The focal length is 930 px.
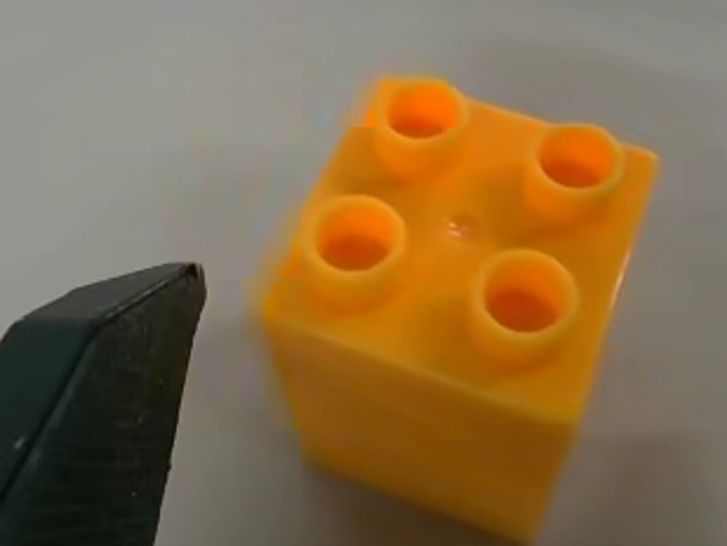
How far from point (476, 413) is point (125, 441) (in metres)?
0.032

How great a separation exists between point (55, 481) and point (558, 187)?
5.2 cm

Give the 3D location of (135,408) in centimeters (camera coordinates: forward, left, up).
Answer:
(8.6, 2.0, -1.2)

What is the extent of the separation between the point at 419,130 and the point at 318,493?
0.150ft

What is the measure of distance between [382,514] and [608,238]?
45mm

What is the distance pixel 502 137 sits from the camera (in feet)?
0.329

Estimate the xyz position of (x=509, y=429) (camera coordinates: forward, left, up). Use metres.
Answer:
(0.090, -0.014, -0.015)

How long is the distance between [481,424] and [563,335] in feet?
0.047

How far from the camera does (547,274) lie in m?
0.086

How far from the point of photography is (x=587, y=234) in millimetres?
93

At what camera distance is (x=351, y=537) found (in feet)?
0.368

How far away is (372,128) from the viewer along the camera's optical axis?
3.91 inches

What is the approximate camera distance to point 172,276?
0.328 feet

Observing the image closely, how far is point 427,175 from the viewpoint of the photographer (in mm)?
98

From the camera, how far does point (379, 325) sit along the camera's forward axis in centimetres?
8.9

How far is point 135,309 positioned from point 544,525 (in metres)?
0.055

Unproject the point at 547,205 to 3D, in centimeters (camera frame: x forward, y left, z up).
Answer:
(9.3, -1.9, 0.7)

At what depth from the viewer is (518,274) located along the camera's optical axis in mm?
87
